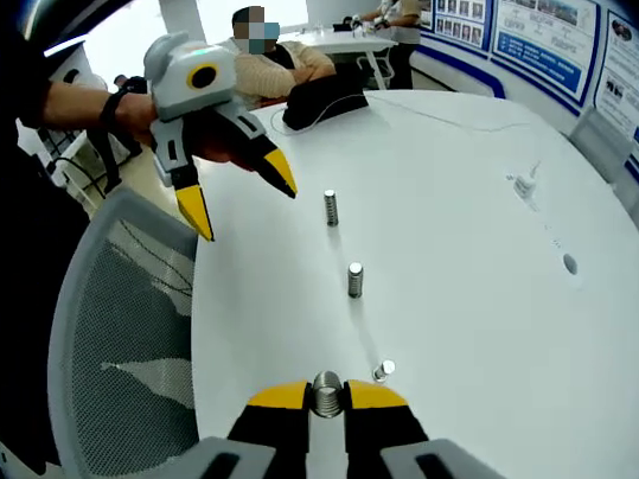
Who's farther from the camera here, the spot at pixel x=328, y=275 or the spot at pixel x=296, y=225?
The farther one is the spot at pixel x=296, y=225.
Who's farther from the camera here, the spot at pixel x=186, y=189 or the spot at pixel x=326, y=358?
The farther one is the spot at pixel x=326, y=358.
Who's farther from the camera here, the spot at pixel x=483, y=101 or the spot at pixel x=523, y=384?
The farther one is the spot at pixel x=483, y=101.
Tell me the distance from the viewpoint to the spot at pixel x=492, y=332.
It's about 23 cm away.
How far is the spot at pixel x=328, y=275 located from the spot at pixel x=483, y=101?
Approximately 87 cm.
